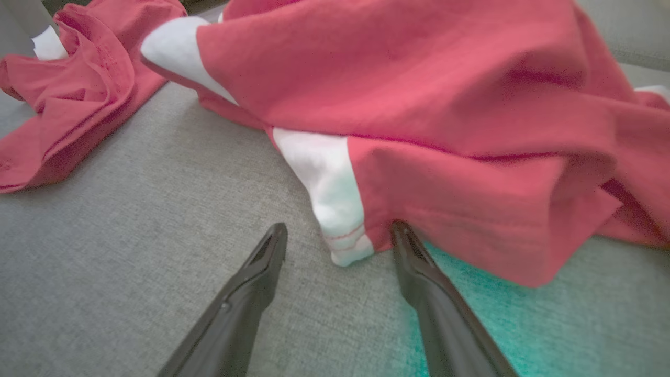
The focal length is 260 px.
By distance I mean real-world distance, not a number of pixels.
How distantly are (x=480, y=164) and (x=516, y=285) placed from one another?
0.04 meters

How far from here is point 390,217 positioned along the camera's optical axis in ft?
0.33

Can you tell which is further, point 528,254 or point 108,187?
point 108,187

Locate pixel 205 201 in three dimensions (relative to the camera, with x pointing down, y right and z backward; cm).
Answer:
(-0.4, -6.4, -12.8)

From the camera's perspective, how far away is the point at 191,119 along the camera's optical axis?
171 millimetres

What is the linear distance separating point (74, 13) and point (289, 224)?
314 millimetres

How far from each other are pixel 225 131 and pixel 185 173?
36 mm

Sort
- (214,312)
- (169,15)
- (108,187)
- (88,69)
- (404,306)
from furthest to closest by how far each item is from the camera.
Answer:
(169,15) → (88,69) → (108,187) → (404,306) → (214,312)

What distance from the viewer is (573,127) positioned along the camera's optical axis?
0.261 feet

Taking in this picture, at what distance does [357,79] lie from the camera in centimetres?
11.0

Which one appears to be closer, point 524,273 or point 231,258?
point 524,273

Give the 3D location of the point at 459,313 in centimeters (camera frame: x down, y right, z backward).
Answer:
(2.7, 3.2, -6.6)

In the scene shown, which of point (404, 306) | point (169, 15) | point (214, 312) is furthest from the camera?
point (169, 15)

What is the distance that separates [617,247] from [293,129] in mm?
141

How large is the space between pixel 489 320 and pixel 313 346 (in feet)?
0.19

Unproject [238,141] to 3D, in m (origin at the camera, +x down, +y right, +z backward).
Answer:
(-0.040, -0.057, -0.151)

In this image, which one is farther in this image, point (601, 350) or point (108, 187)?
point (108, 187)

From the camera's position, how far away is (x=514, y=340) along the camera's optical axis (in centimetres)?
8.0

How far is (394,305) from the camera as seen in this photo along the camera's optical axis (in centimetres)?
9.0

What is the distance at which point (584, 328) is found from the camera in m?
0.08

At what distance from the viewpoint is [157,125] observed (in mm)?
170

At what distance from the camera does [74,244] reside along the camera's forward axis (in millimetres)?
123

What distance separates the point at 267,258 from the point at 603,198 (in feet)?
0.42
